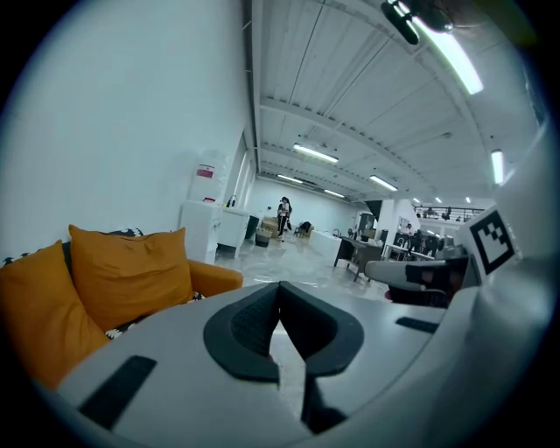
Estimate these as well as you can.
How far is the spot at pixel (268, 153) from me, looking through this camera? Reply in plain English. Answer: Along the camera's viewing axis, the spot at pixel (268, 153) is 417 cm out.
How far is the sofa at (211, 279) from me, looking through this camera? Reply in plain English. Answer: Along the camera's viewing axis, the sofa at (211, 279) is 62 cm out.
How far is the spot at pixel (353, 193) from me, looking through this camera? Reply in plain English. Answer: Along the camera's viewing axis, the spot at pixel (353, 193) is 478 cm out.
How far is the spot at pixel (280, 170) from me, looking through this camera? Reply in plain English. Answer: Along the camera's viewing axis, the spot at pixel (280, 170) is 468 cm out.
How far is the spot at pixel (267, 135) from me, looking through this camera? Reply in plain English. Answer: Along the camera's viewing axis, the spot at pixel (267, 135) is 325 cm out.
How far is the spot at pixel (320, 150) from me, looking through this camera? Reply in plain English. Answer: Along the camera's viewing axis, the spot at pixel (320, 150) is 329 cm out.
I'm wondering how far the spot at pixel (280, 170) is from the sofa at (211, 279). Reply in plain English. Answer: The sofa at (211, 279) and the spot at pixel (280, 170) sit about 462 cm from each other.
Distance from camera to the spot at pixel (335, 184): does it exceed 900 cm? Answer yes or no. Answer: No.
